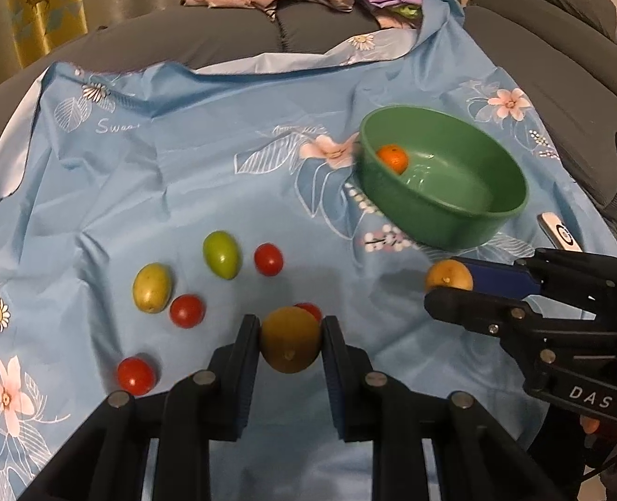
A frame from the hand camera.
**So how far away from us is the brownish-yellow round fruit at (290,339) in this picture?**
~10.6 cm

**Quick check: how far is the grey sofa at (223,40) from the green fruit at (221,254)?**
~47.9 cm

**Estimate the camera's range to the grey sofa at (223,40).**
~44.2 cm

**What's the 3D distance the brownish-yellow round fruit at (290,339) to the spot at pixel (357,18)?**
~75.5 cm

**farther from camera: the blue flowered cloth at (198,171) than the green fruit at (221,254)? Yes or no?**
Yes

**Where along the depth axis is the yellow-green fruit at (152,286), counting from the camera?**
~21.2 cm

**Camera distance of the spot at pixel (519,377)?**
~18.4 cm

